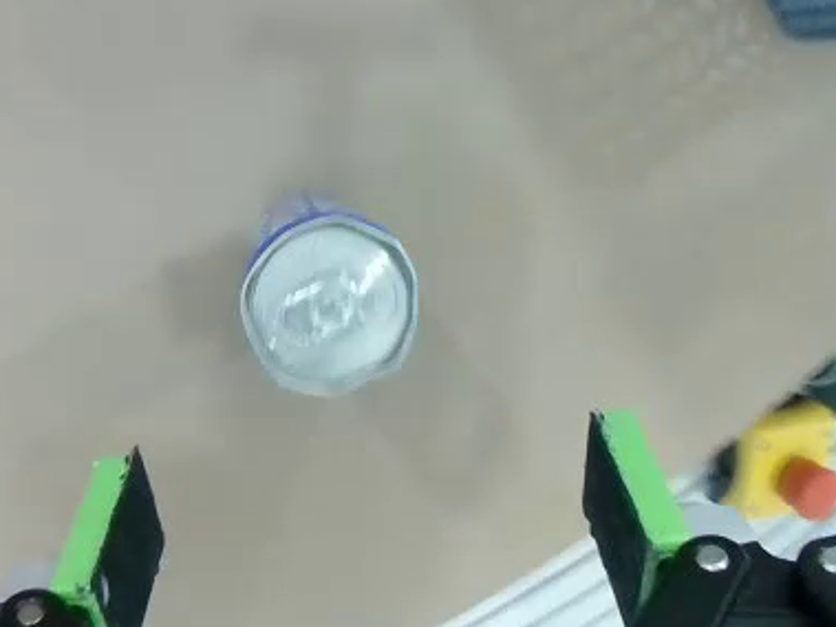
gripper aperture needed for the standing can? approximately 5.1 cm
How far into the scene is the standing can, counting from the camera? approximately 22.5 cm
